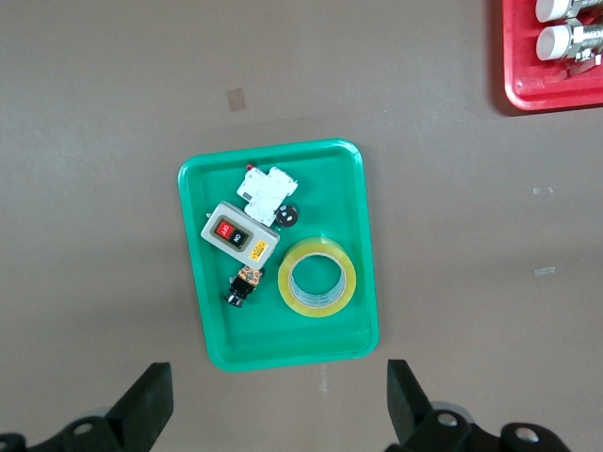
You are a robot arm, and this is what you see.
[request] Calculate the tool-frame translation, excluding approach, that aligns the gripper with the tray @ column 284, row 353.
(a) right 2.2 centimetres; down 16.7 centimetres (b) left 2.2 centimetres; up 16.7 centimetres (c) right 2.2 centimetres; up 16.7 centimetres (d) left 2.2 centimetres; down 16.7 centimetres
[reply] d
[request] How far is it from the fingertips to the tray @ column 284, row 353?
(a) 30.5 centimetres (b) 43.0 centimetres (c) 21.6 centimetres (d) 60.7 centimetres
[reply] b
